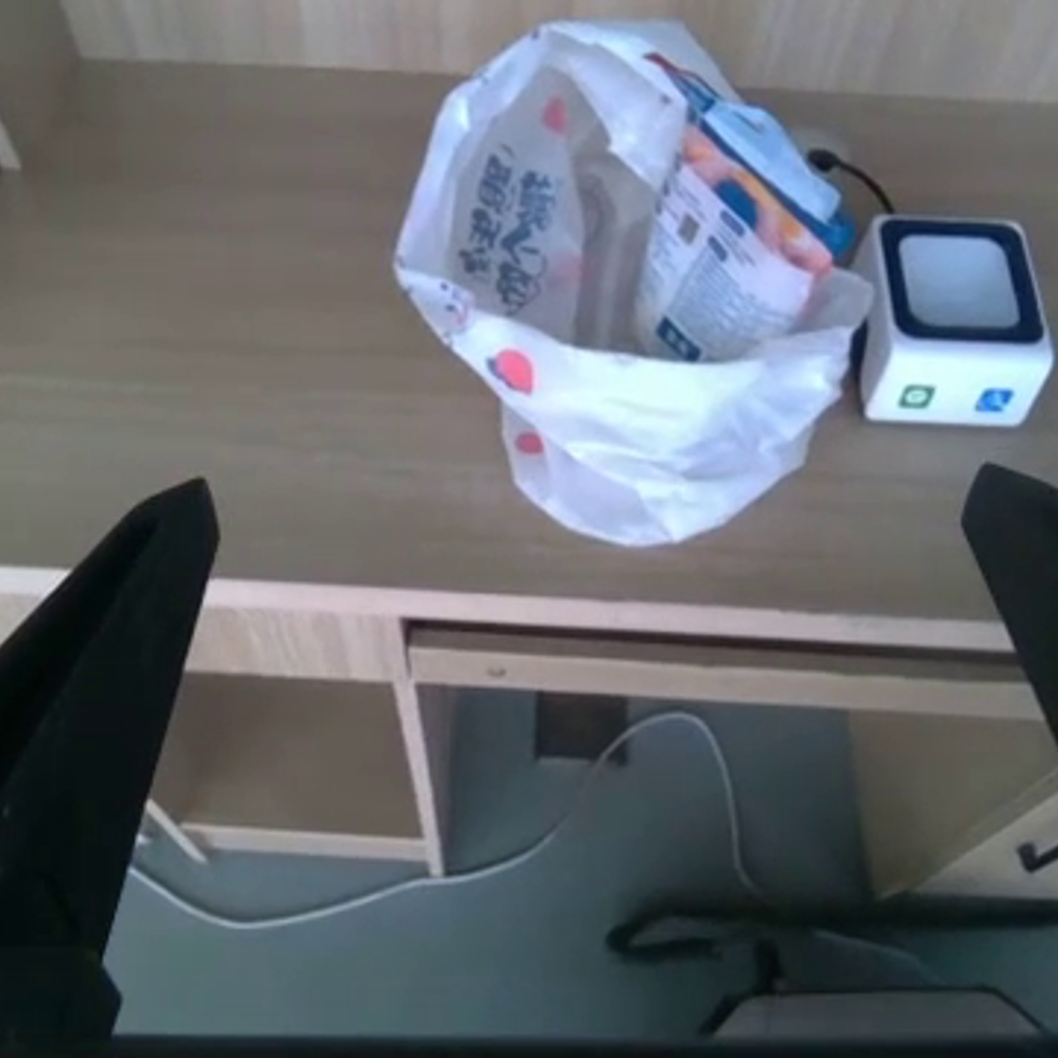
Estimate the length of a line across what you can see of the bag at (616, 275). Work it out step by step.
Physical span ~ 27.4 cm
Edges: (476, 74), (765, 489)
Apparent span = sqrt((765 - 476)**2 + (489 - 74)**2) = 506 px
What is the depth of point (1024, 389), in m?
0.54
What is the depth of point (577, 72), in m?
0.57
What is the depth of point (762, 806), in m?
1.15
